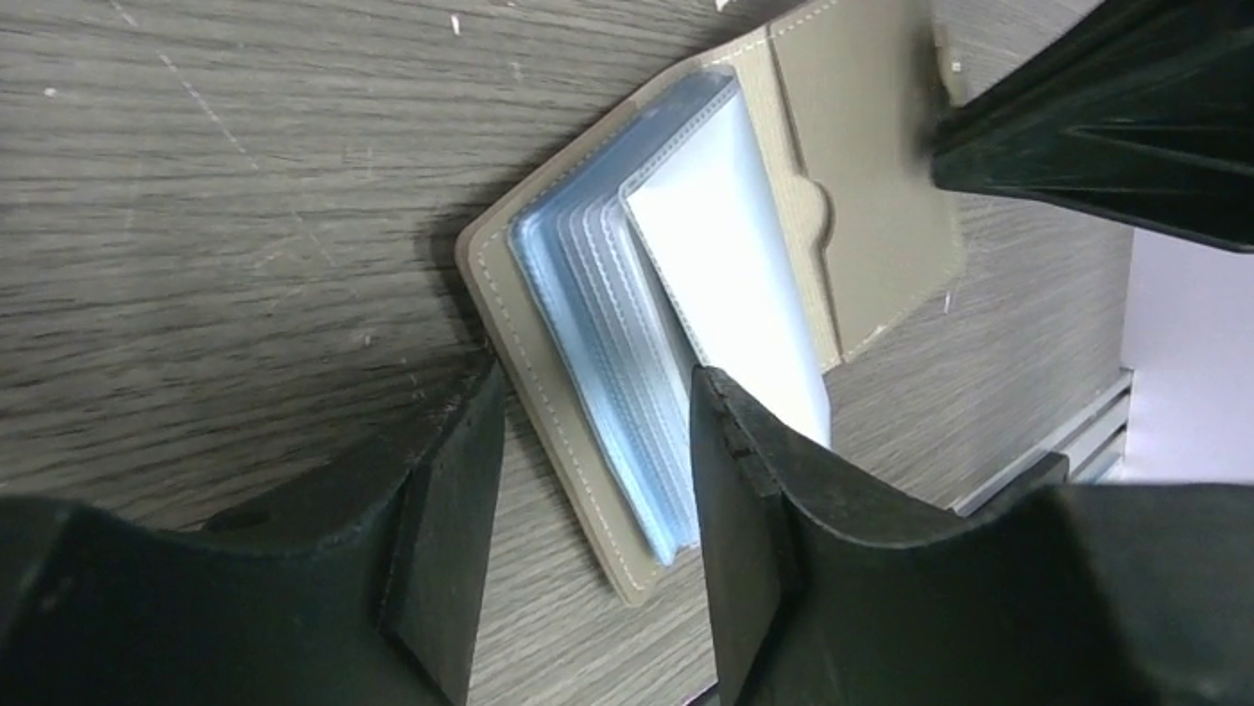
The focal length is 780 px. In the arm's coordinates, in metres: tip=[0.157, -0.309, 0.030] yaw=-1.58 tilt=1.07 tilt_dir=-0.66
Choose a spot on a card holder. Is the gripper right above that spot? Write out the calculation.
Card holder: pixel (844, 81)
Spot straight below the gripper: (575, 380)
Offset right in the image: about 0.086 m
Offset up in the image: about 0.067 m
Image right, in the arm's axes = (cos(yaw), sin(yaw)) = (cos(-1.58), sin(-1.58)) = (-0.009, -1.000)
Image up, in the arm's axes = (-sin(yaw), cos(yaw)) = (1.000, -0.009)
Move = offset right * image right + offset up * image up = 0.086 * (-0.009, -1.000) + 0.067 * (1.000, -0.009) = (0.066, -0.087) m
Goal = tip + move = (0.157, -0.309) + (0.066, -0.087) = (0.223, -0.396) m
Distance to move = sqrt(0.066^2 + (-0.087)^2) = 0.109 m
Lined up (within 0.02 m)? 0.109 >= 0.02, so no
